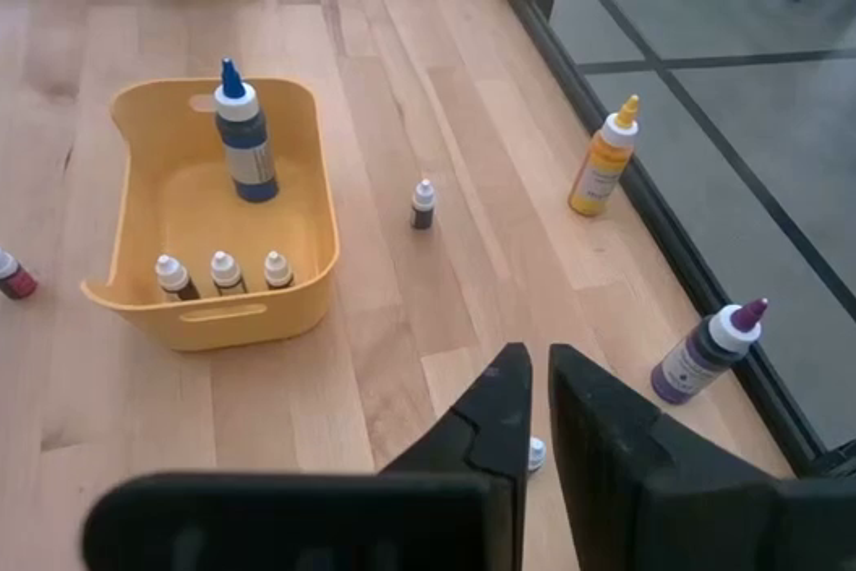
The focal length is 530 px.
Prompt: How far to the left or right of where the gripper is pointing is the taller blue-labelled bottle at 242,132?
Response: About 0.182 m to the left, I think.

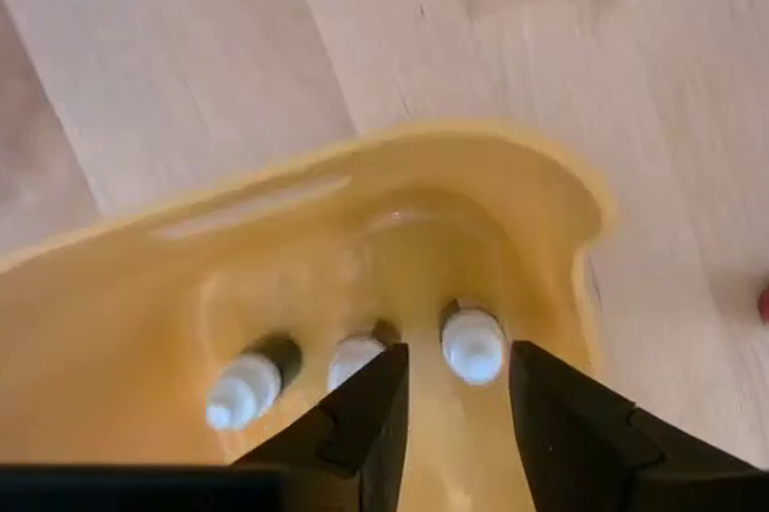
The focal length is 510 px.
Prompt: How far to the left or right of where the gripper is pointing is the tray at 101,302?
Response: About 0.094 m to the left, I think.

